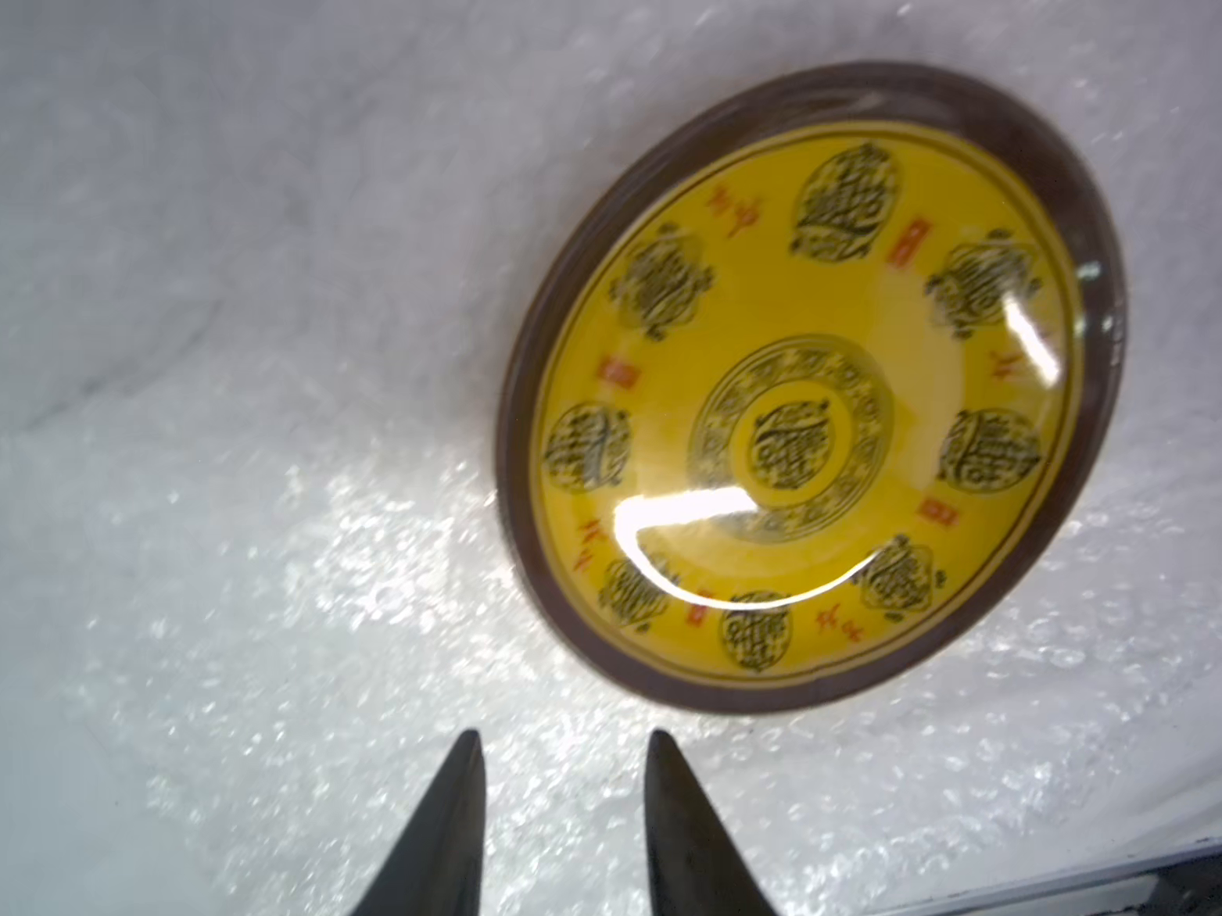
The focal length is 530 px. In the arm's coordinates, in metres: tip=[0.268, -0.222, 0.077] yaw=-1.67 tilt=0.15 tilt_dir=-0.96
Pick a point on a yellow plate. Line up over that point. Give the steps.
Yellow plate: at (811, 385)
Where the gripper would land: (553, 580)
Error right in the picture: about 0.067 m
Error up in the picture: about 0.049 m
Picture right, in the arm's axes = (cos(yaw), sin(yaw)) = (cos(-1.67), sin(-1.67)) = (-0.099, -0.995)
Picture up, in the arm's axes = (-sin(yaw), cos(yaw)) = (0.995, -0.099)
Move = error right * picture right + error up * picture up = 0.067 * (-0.099, -0.995) + 0.049 * (0.995, -0.099) = (0.042, -0.072) m
Target = tip + move = (0.268, -0.222) + (0.042, -0.072) = (0.310, -0.294) m
Distance to move = sqrt(0.042^2 + (-0.072)^2) = 0.083 m
Lined up before moving (within 0.02 m)? 0.083 >= 0.02, so no
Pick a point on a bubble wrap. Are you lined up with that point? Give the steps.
Bubble wrap: at (299, 193)
Where the gripper would land: (553, 580)
Error right in the picture: about -0.052 m
Error up in the picture: about 0.090 m
Picture right, in the arm's axes = (cos(yaw), sin(yaw)) = (cos(-1.67), sin(-1.67)) = (-0.099, -0.995)
Picture up, in the arm's axes = (-sin(yaw), cos(yaw)) = (0.995, -0.099)
Move = error right * picture right + error up * picture up = -0.052 * (-0.099, -0.995) + 0.090 * (0.995, -0.099) = (0.095, 0.043) m
Target = tip + move = (0.268, -0.222) + (0.095, 0.043) = (0.363, -0.179) m
Distance to move = sqrt(0.095^2 + 0.043^2) = 0.104 m
Lined up (within 0.02 m)? 0.104 >= 0.02, so no
